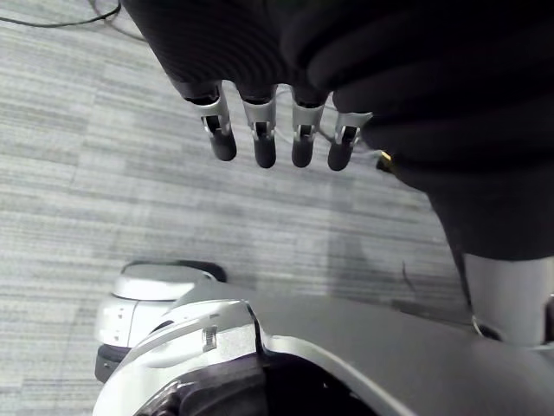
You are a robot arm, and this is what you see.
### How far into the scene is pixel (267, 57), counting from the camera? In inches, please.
It's 2.7 inches away.

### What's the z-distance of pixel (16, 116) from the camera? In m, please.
It's about 0.470 meters away.

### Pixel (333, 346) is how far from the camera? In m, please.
Somewhere near 0.085 meters.

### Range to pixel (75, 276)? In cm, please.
45.8 centimeters, roughly.

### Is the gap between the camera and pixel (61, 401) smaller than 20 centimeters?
No.

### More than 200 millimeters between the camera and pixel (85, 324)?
Yes.

